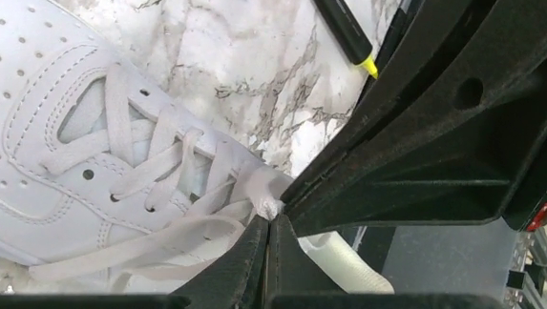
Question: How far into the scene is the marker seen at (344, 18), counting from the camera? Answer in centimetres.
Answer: Approximately 35.3 centimeters.

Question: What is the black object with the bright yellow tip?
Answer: It is a highlighter or marker.

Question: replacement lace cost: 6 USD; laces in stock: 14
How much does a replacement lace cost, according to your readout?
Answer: A replacement lace costs 6 USD.

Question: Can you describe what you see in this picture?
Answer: A black gripper is at the laces of a white sneaker on a marbled surface, with a yellow-tipped black marker nearby.

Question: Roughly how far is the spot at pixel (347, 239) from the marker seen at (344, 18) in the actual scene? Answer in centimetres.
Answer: It's about 19.6 centimeters.

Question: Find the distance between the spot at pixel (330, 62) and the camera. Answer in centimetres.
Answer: It's roughly 36.1 centimeters from the lens.

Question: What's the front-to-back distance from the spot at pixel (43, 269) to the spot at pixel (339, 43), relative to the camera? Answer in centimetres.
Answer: Roughly 18.7 centimeters farther from the camera.

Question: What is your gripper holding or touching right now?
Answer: A white shoelace

